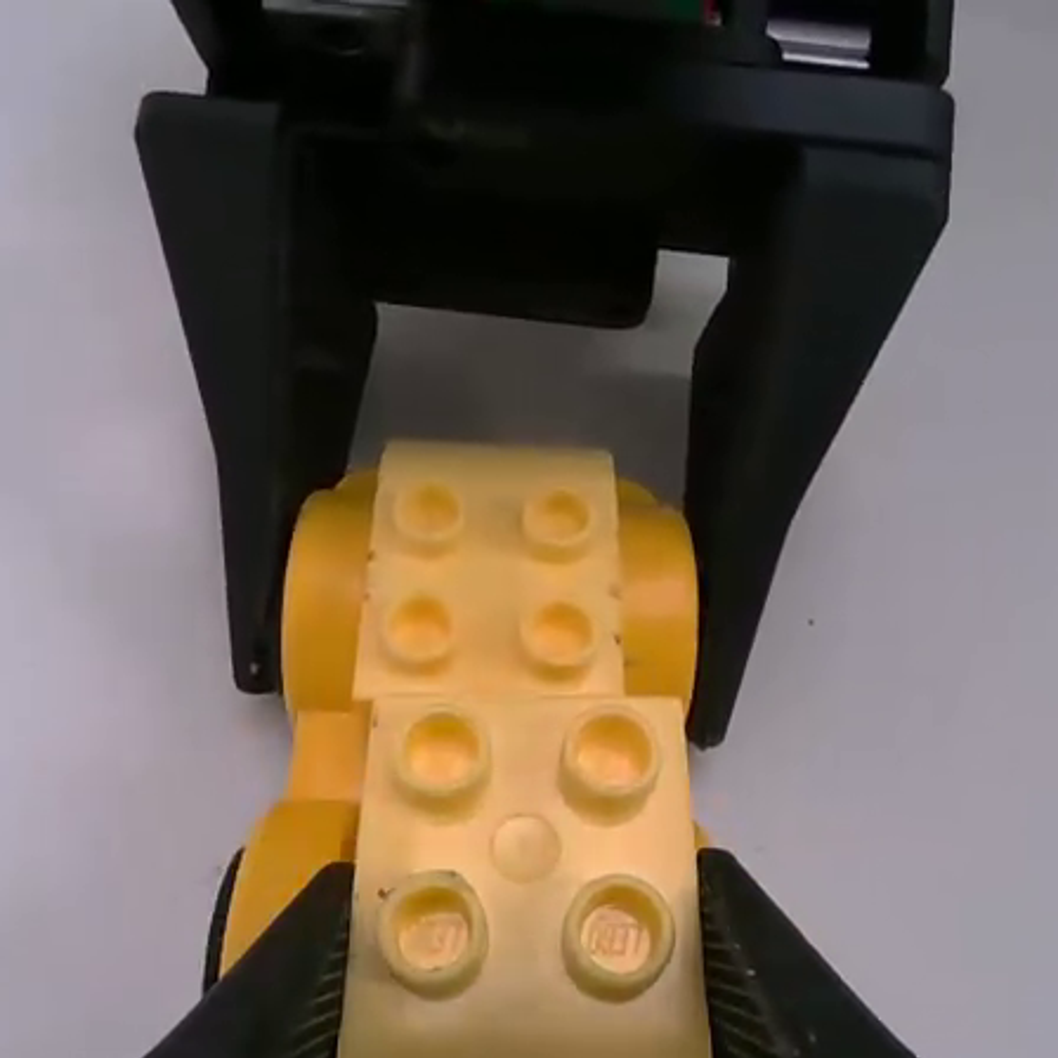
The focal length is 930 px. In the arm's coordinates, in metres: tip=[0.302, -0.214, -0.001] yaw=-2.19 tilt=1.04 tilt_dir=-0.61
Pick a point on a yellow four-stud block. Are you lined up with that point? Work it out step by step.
Yellow four-stud block: at (523, 827)
Going straight down, the gripper lands at: (525, 910)
Gap right in the image ≈ 0.001 m
Gap up in the image ≈ 0.004 m
Image right, in the arm's axes = (cos(yaw), sin(yaw)) = (cos(-2.19), sin(-2.19)) = (-0.580, -0.814)
Image up, in the arm's axes = (-sin(yaw), cos(yaw)) = (0.814, -0.580)
Move = gap right × image right + gap up × image up = 0.001 × (-0.580, -0.814) + 0.004 × (0.814, -0.580) = (0.003, -0.003) m
Goal = tip + move = (0.302, -0.214) + (0.003, -0.003) = (0.305, -0.217) m
Length of the move = √(0.003² + (-0.003)²) = 0.004 m
Lined up (within 0.02 m)? 0.004 < 0.02, so yes
